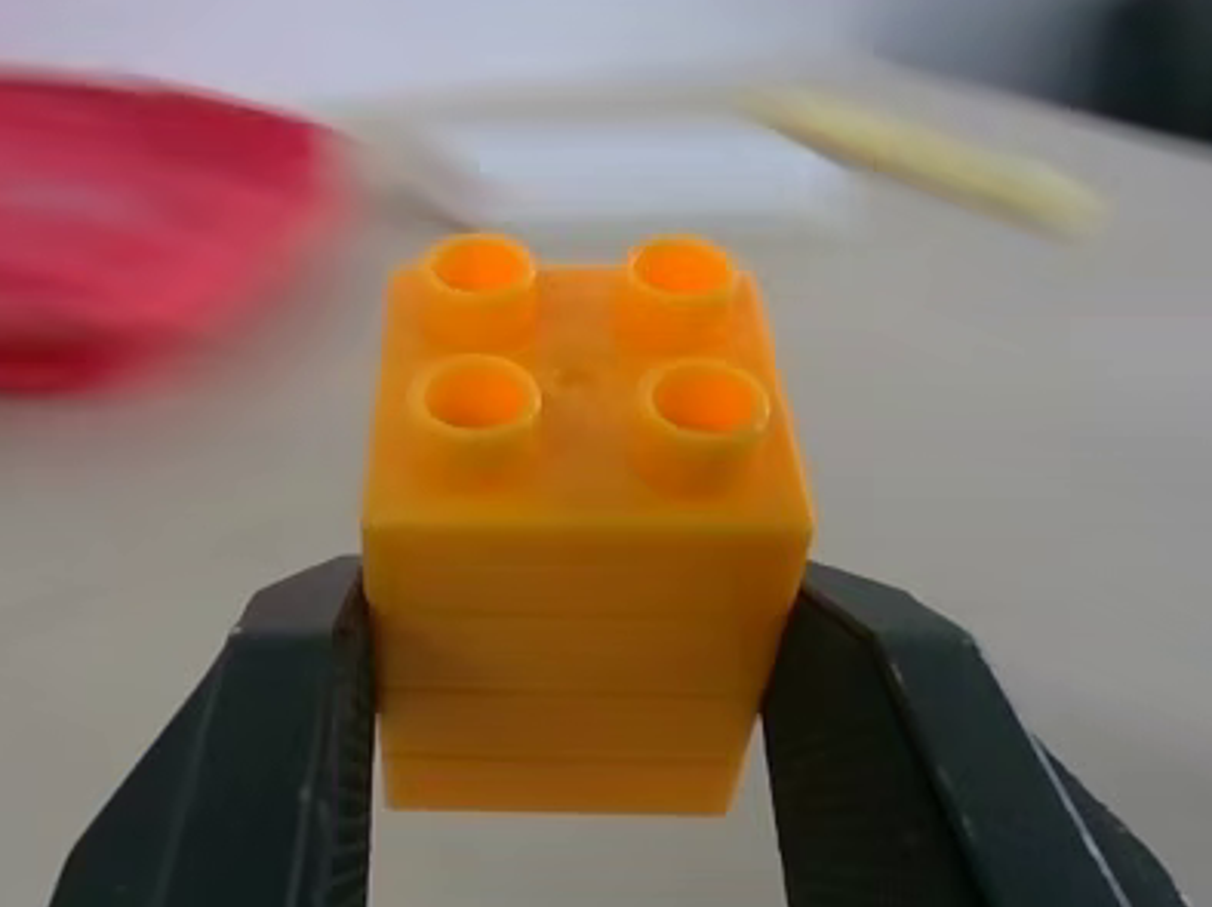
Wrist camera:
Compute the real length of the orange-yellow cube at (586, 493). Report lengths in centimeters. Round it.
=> 5 centimeters end to end.
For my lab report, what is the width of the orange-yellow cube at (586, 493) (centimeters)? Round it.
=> Maybe 3 centimeters.
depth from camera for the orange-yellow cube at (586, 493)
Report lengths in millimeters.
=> The orange-yellow cube at (586, 493) sits about 86 millimeters away.
